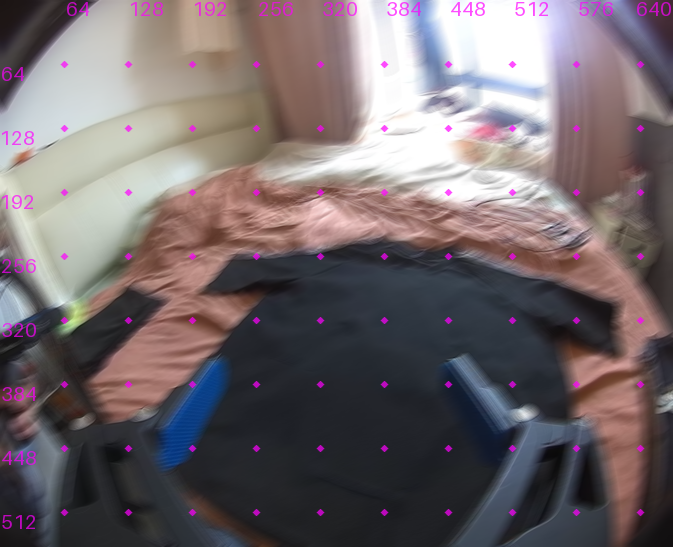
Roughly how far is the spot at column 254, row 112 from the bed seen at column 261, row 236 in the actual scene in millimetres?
1344 mm

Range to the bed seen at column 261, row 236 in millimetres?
786 mm

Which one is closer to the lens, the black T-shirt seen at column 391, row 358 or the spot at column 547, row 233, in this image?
The black T-shirt seen at column 391, row 358

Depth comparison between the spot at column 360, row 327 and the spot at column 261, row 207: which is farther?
The spot at column 261, row 207

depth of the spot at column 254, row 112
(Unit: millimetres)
1517 mm

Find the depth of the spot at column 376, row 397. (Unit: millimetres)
325 mm

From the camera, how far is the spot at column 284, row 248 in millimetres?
728 mm

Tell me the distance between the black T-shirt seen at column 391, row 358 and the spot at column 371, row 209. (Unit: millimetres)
564 mm

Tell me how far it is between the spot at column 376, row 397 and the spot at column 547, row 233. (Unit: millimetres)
669 mm

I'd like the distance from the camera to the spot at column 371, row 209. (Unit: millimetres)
815 mm

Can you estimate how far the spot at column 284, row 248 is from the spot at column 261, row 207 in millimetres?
346 mm

